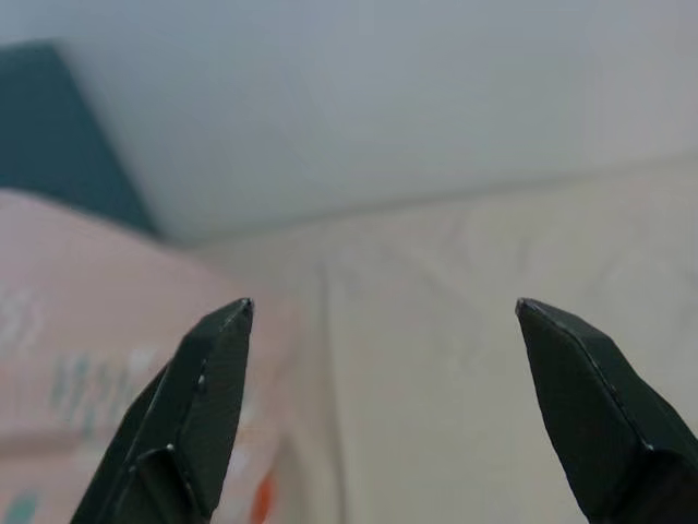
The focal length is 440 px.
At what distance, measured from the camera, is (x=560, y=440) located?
0.091m

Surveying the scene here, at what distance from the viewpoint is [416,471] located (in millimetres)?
454

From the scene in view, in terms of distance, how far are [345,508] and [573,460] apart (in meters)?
0.415

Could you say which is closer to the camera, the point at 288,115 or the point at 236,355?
the point at 236,355

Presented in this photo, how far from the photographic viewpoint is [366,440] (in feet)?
1.629

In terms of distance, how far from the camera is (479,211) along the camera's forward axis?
886mm

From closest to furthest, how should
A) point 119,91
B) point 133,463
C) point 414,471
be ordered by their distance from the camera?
1. point 133,463
2. point 414,471
3. point 119,91

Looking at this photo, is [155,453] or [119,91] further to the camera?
[119,91]

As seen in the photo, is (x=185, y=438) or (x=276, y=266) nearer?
(x=185, y=438)

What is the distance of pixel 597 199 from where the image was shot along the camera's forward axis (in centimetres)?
84.8

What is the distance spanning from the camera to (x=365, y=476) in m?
0.462

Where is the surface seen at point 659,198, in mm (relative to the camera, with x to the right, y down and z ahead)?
(580, -107, 817)

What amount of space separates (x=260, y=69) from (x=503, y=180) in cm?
52.0

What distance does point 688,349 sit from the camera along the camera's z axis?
20.03 inches

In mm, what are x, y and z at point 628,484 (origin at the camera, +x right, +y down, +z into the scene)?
(45, 36, 70)

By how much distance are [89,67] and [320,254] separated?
559mm

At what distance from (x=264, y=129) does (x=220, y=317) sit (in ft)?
2.645

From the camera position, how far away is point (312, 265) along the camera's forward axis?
2.750 feet

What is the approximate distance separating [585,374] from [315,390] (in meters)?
0.523

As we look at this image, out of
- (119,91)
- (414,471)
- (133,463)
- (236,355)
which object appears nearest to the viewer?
(133,463)

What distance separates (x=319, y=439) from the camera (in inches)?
20.11

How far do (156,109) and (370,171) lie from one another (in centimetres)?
43.1

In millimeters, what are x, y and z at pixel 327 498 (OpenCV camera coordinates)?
(-21, 249, 450)
